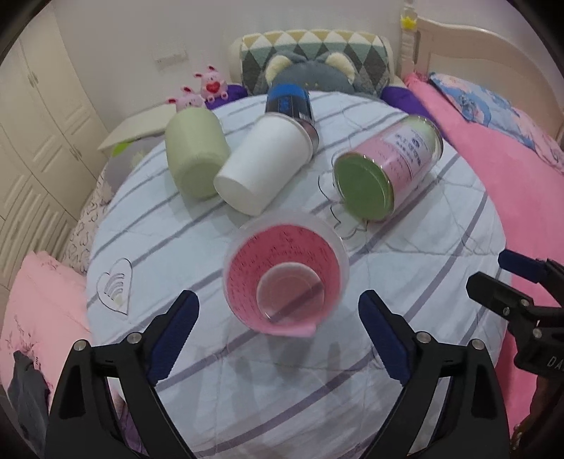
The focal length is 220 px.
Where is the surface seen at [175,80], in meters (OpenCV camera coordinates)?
(-0.640, -0.950, 1.012)

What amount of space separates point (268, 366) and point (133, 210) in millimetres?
247

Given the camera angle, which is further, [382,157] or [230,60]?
[230,60]

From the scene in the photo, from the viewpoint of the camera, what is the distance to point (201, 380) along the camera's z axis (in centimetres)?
13.1

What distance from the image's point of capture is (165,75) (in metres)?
0.97

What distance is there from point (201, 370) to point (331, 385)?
98mm

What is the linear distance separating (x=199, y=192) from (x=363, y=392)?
23.6 centimetres

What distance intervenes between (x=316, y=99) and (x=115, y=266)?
40.4cm

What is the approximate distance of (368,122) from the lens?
0.28 m

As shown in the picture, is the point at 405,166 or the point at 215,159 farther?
the point at 215,159

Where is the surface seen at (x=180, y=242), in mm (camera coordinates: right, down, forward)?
(-98, 11, 204)

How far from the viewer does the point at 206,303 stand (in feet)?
0.55

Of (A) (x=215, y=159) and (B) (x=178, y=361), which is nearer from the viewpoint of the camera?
(B) (x=178, y=361)

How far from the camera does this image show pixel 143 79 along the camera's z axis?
38.46 inches

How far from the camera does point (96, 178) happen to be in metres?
1.33

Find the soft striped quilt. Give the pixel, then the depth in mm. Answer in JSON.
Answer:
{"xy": [219, 374], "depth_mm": 134}

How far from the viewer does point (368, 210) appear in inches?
7.04

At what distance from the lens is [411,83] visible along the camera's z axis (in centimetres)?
71.3
